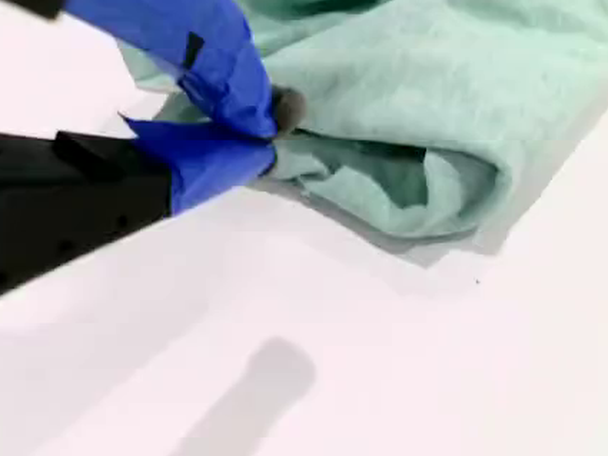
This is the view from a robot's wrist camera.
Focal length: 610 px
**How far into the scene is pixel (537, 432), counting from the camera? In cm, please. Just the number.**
12.9

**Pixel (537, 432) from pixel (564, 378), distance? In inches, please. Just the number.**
0.5

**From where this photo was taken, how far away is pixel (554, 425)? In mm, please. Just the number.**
129

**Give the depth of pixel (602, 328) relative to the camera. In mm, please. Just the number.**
136

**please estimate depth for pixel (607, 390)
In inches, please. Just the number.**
5.1

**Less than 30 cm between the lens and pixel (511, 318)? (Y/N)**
Y.

